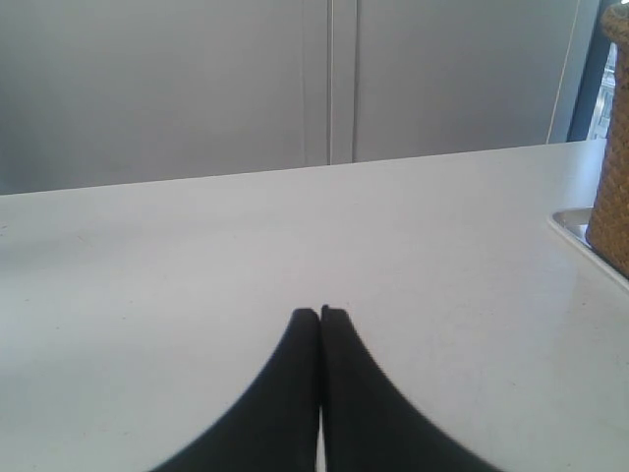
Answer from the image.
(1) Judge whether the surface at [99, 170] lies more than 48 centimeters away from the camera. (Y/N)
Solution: Y
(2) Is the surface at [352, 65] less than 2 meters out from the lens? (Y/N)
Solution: Y
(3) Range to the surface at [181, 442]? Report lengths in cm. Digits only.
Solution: 31.7
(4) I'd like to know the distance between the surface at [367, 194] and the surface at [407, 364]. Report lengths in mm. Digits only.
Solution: 324
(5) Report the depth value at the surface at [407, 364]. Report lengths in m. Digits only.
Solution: 0.377
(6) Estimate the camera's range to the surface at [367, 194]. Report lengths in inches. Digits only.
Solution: 26.3
